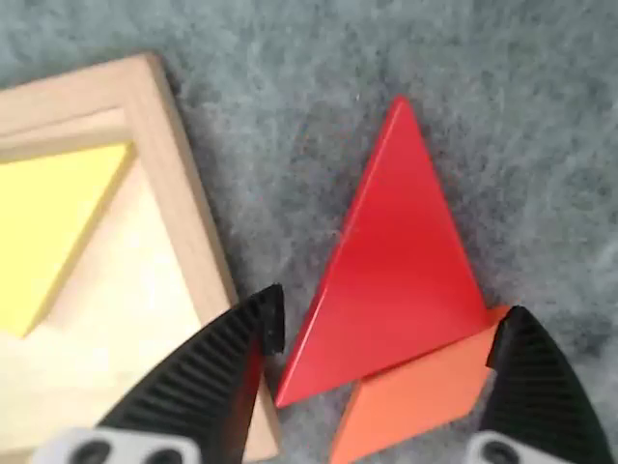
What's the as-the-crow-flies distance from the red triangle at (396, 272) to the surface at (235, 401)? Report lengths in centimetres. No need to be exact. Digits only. 5
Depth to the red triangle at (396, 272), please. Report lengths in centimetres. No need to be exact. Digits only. 11
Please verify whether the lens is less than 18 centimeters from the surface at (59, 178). yes
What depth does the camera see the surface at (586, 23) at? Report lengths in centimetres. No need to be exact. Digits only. 10
